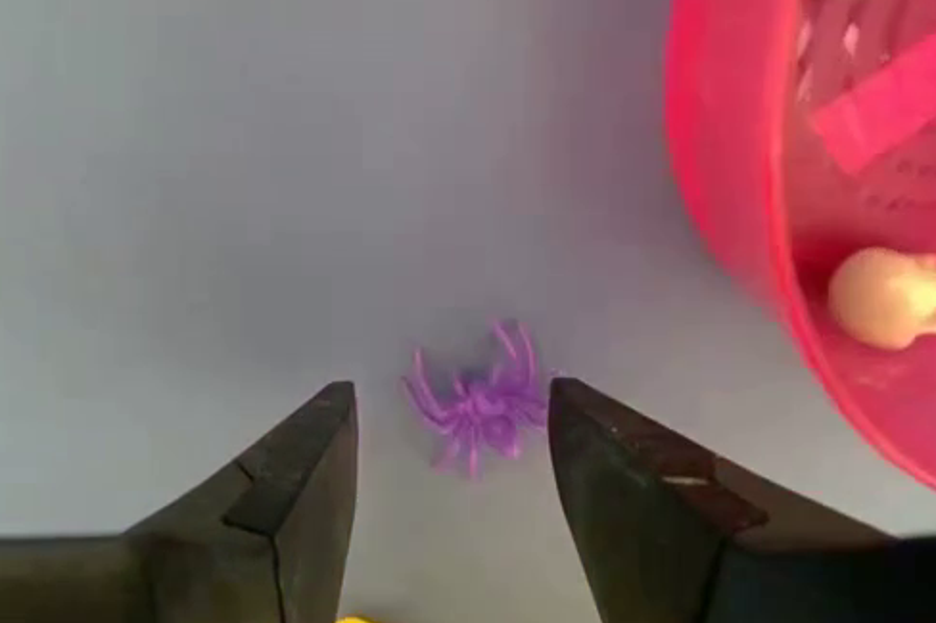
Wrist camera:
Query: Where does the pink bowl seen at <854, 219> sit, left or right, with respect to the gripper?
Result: Easy: right.
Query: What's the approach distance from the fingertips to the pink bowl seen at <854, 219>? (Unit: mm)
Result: 10 millimeters from the fingertips.
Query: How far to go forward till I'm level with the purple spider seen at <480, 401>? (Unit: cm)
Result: 1.2 centimeters more.
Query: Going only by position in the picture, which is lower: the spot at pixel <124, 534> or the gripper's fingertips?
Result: The spot at pixel <124, 534> is lower in the picture.
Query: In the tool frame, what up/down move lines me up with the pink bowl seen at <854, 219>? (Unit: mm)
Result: Go 34 millimeters up.
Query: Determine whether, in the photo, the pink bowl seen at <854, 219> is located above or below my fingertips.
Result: In the photo, the pink bowl seen at <854, 219> is above the fingertips.
